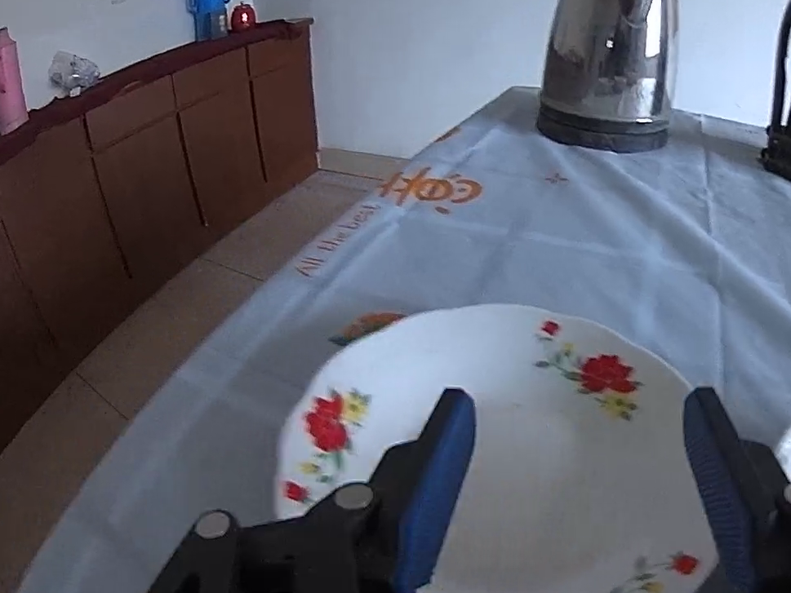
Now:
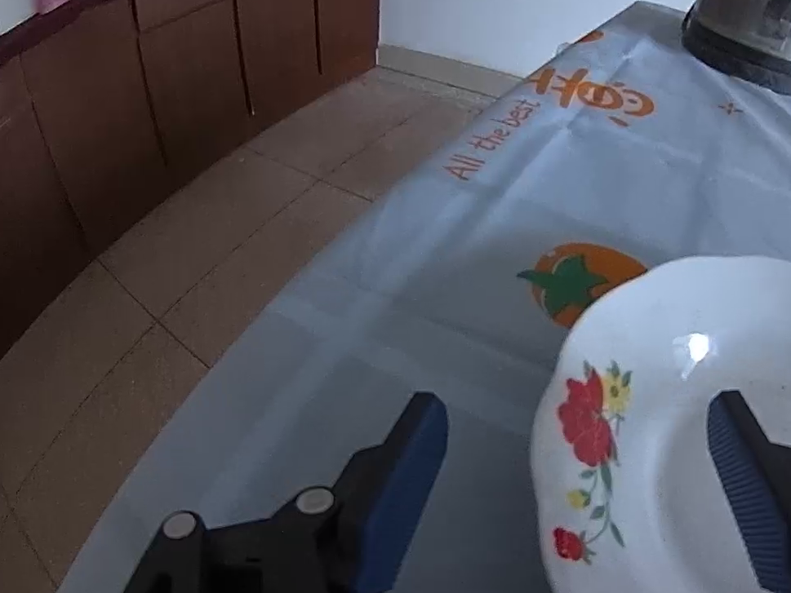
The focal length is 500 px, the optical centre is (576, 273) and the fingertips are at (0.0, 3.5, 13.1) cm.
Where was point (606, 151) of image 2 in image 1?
[422, 238]
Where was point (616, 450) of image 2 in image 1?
[350, 444]
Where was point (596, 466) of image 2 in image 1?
[330, 452]
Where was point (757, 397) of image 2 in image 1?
[488, 413]
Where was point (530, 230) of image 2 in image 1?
[344, 307]
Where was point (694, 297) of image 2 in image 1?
[427, 340]
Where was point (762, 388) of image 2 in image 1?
[494, 406]
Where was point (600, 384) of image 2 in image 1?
[341, 402]
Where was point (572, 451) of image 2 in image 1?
[311, 440]
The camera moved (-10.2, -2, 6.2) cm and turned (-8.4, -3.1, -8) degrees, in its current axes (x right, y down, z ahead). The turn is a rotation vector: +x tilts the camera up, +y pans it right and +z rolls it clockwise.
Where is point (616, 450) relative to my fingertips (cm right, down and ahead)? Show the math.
Match in image 1: (350, 444)
Lens distortion: too large to triangulate
Estimated depth ≈ 13.6 cm
Right of the camera ≈ 1.2 cm
Down from the camera ≈ 5.1 cm
From the fingertips = (right, down, depth) − fingertips = (1.2, 5.1, 13.6) − (0.0, 3.5, 13.1) = (1.2, 1.6, 0.5) cm
Between the fingers? maybe
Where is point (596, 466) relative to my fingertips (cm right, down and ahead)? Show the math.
Match in image 1: (330, 452)
Lens distortion: too large to triangulate
Estimated depth ≈ 12.6 cm
Right of the camera ≈ 0.5 cm
Down from the camera ≈ 5.2 cm
From the fingertips = (right, down, depth) − fingertips = (0.5, 5.2, 12.6) − (0.0, 3.5, 13.1) = (0.5, 1.7, -0.5) cm
Between the fingers? maybe
